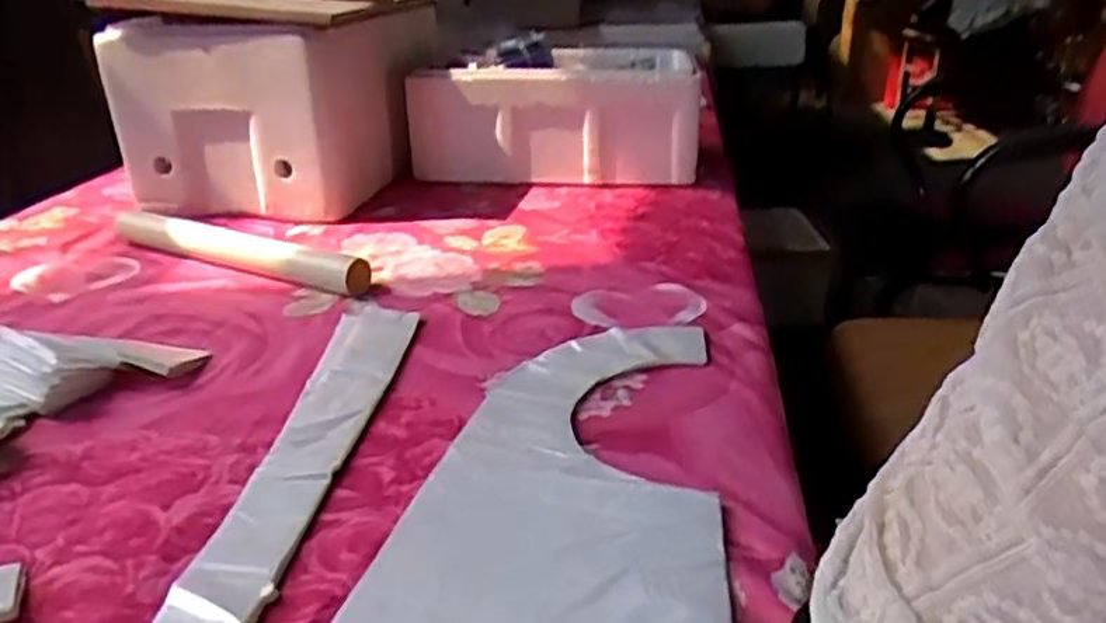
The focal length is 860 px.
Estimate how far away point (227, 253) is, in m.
0.93
